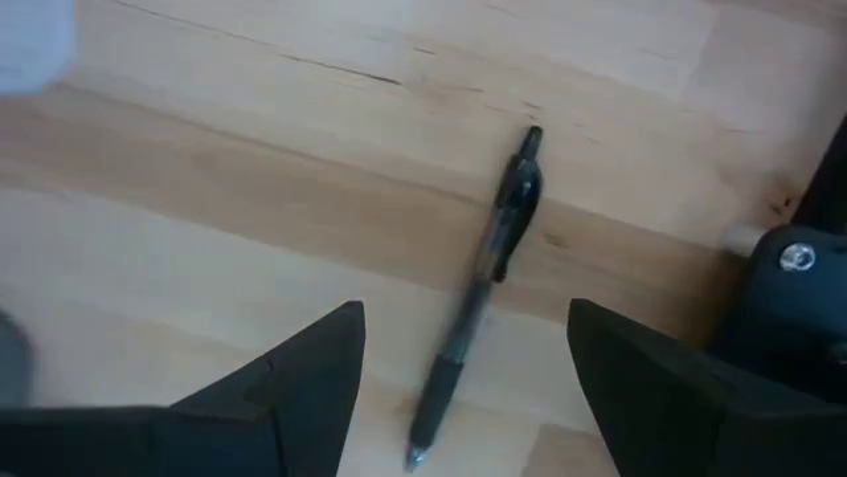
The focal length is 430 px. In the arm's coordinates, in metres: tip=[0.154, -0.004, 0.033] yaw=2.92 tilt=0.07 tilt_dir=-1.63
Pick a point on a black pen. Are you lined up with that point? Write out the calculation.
Black pen: at (479, 294)
Spot straight below the gripper: (455, 253)
Offset right in the image ≈ 0.008 m
Offset up in the image ≈ -0.014 m
Image right, in the arm's axes = (cos(yaw), sin(yaw)) = (cos(2.92), sin(2.92)) = (-0.976, 0.220)
Image up, in the arm's axes = (-sin(yaw), cos(yaw)) = (-0.220, -0.976)
Move = offset right × image right + offset up × image up = 0.008 × (-0.976, 0.220) + (-0.014) × (-0.220, -0.976) = (-0.005, 0.015) m
New position = tip + move = (0.154, -0.004) + (-0.005, 0.015) = (0.149, 0.011) m
Length of the move = √((-0.005)² + 0.015²) = 0.016 m
Lined up (within 0.02 m)? 0.016 < 0.02, so yes
